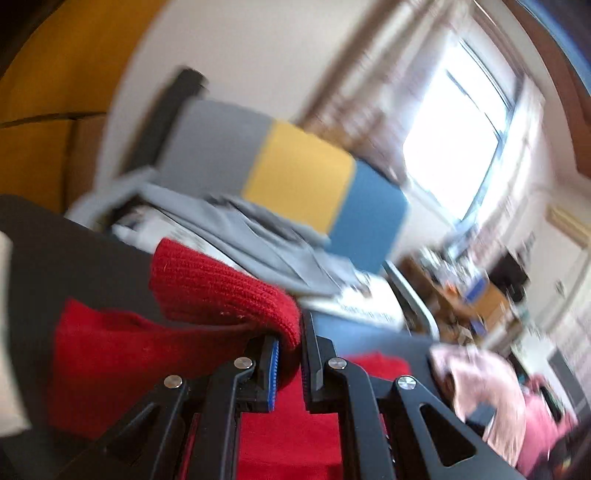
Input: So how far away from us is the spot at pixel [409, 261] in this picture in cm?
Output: 144.3 cm
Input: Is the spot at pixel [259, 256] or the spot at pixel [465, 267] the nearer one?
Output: the spot at pixel [259, 256]
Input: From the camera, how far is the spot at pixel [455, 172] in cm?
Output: 124.1 cm
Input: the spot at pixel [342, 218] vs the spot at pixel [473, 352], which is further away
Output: the spot at pixel [342, 218]
